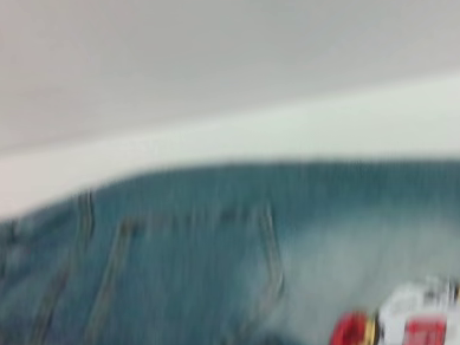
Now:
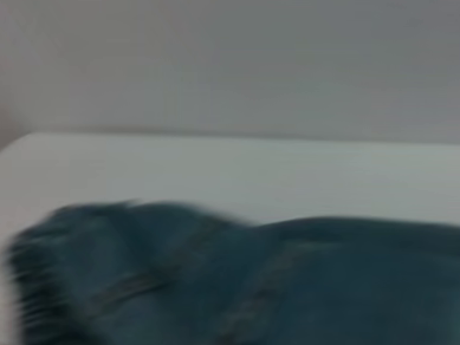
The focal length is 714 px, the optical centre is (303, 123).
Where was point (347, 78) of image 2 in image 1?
[124, 77]
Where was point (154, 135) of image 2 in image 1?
out of view
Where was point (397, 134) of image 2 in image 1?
[177, 112]
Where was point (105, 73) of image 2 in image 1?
out of view
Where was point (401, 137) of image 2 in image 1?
[181, 114]
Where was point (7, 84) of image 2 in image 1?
out of view
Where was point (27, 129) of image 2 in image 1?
out of view
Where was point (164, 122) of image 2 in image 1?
out of view
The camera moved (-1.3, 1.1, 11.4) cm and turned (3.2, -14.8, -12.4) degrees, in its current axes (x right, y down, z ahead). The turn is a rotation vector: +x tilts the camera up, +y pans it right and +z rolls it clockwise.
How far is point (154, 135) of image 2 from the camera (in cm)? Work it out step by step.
Same point in image 1: out of view, so can't triangulate
Estimated depth: about 62.4 cm
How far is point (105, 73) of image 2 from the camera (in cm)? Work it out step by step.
Same point in image 1: out of view, so can't triangulate
Estimated depth: about 57.8 cm
